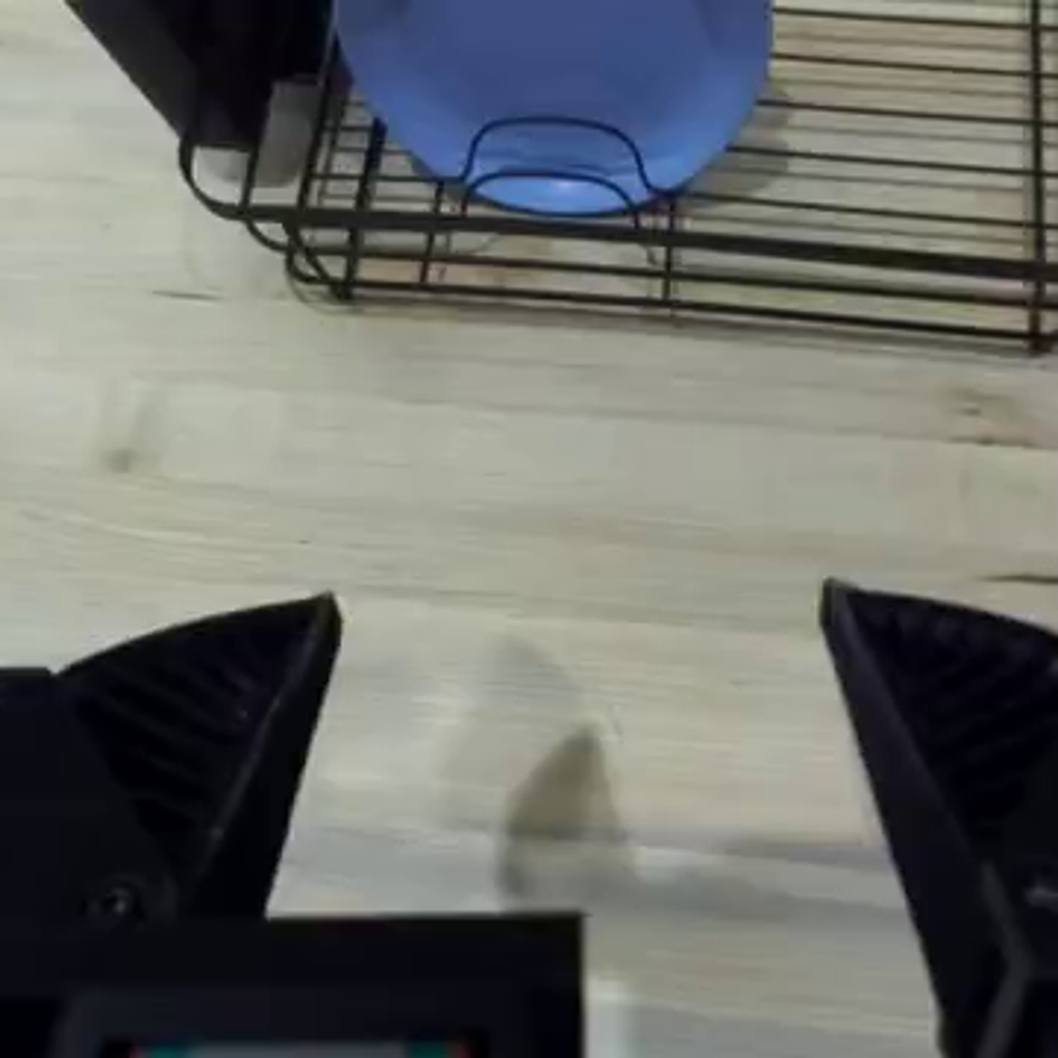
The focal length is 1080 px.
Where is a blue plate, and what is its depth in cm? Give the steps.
Pixel: (553, 83)
Endpoints: (368, 108), (750, 108)
Apparent size = 750 - 368 = 382 px
Actual size ≈ 16.6 cm
Depth = focal length × actual size / apparent size = 1080 × 16.6 / 382 = 46.9 cm
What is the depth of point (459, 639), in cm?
45.8
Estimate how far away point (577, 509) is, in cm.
47.2
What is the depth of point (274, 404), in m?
0.494
